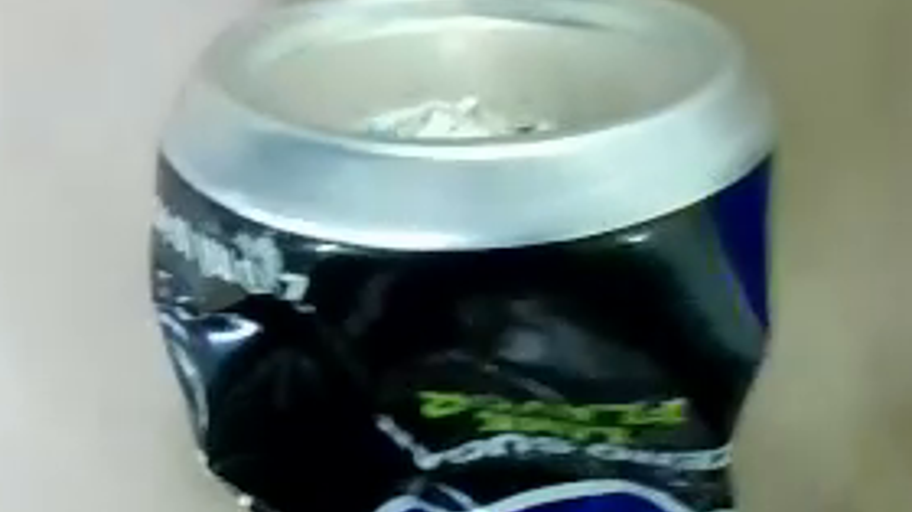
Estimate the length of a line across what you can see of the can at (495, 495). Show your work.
Actual size ≈ 4.2 cm
Endpoints: (237, 490), (732, 500)
Apparent size = √((732 − 237)² + (500 − 490)²) = 495 px
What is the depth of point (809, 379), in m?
0.138
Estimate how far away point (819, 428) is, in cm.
14.2
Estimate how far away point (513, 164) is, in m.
0.087
